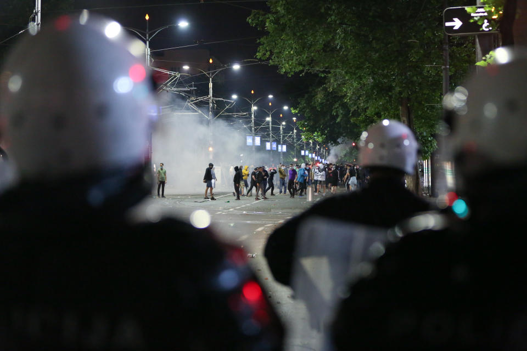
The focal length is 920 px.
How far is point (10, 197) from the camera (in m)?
4.019
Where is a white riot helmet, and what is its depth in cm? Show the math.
Position in the image: (389, 146)
Opposite edges: (359, 142), (417, 151)
Span in pixels = sqrt((417 - 359)^2 + (151 - 142)^2) = 59 px
Physical span: about 28.0 cm
Distance from the camera = focal length * physical span / span in pixels = 920 * 28.0 / 59 = 436.6 cm
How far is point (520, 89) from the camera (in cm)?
399.2
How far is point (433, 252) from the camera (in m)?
3.969
